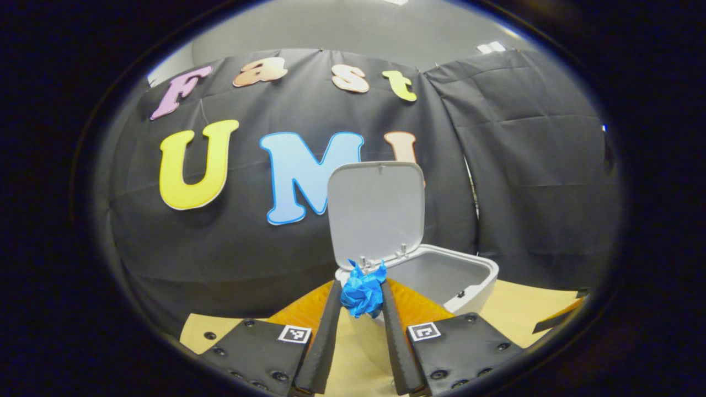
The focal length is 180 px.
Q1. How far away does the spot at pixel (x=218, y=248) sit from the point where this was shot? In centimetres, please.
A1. roughly 41.0 cm

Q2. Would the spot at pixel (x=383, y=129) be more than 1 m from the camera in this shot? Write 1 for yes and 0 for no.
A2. 0

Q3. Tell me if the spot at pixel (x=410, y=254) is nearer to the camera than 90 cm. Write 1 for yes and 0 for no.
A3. 1

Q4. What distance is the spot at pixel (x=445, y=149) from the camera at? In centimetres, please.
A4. roughly 81.5 cm

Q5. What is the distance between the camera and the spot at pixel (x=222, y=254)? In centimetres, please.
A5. roughly 41.4 cm

